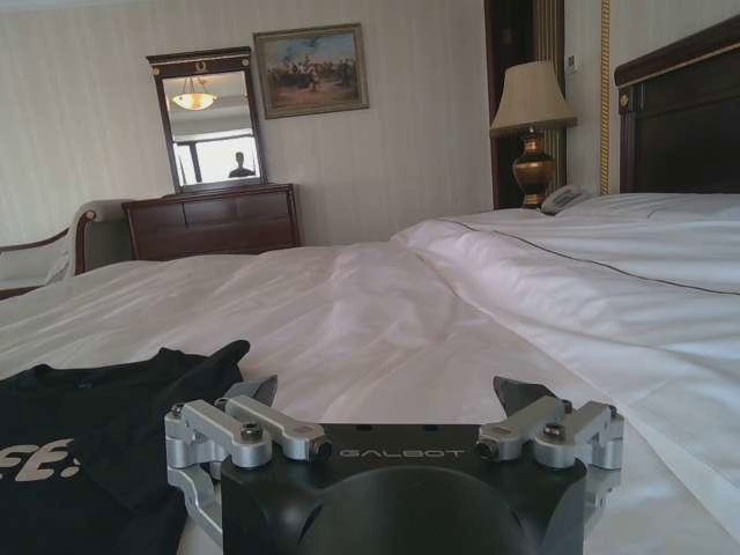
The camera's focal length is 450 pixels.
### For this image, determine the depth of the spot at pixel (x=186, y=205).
about 3.079 meters

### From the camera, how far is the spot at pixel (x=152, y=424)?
about 0.442 meters

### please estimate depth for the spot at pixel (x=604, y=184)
about 2.143 meters

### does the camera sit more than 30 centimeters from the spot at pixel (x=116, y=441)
yes

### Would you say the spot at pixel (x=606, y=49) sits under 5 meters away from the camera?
yes

